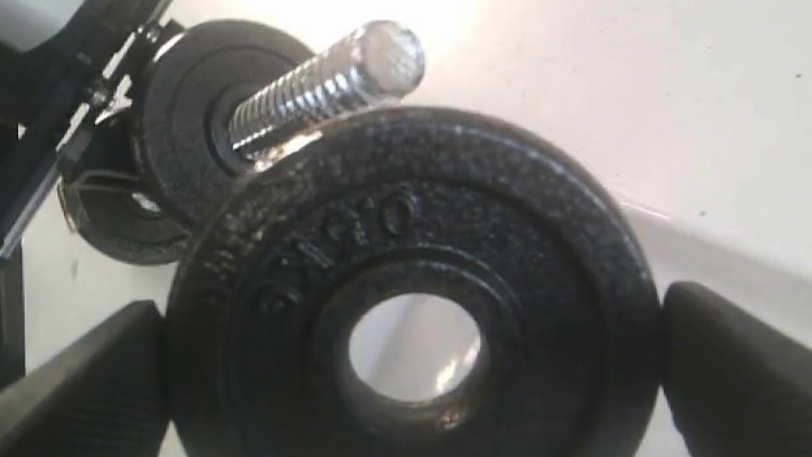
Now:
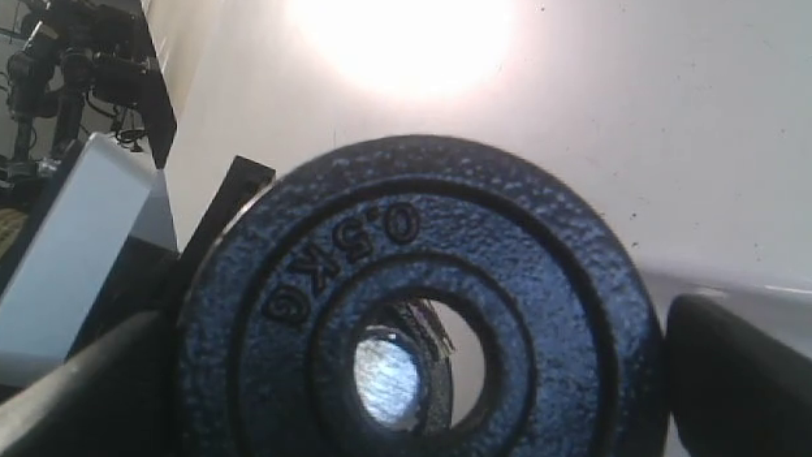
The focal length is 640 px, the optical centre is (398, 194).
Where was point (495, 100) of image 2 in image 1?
[443, 11]
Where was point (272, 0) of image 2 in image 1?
out of view
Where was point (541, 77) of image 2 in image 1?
[493, 3]
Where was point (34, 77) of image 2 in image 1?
out of view
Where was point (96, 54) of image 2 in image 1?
out of view
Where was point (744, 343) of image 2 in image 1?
on the gripper
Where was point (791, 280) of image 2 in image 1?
[641, 209]
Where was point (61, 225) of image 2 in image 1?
out of view
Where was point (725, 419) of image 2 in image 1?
on the gripper
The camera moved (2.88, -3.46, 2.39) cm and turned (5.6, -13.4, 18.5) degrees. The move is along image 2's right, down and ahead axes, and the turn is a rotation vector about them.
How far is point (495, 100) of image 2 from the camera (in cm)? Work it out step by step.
Same point in image 1: (443, 11)
Lens distortion: small
Without the rotation = (443, 11) rotated by (-5.6, 13.4, -18.5) degrees = (541, 42)
Parallax in y = 42 - 100 = -58 px
Pixels from centre = 42 - 194 = -152 px
Depth = (focal length × move down - pixels from centre × move ahead) / parallax = (640 × (-3.46) - (-152) × 2.39) / (-58) = (-2214.4 - (-363.28)) / (-58) = -1851.12 / (-58) = 31.9 cm
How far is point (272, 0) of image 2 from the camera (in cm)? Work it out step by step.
Same point in image 1: out of view, so can't triangulate
Estimated depth ≈ 68.9 cm
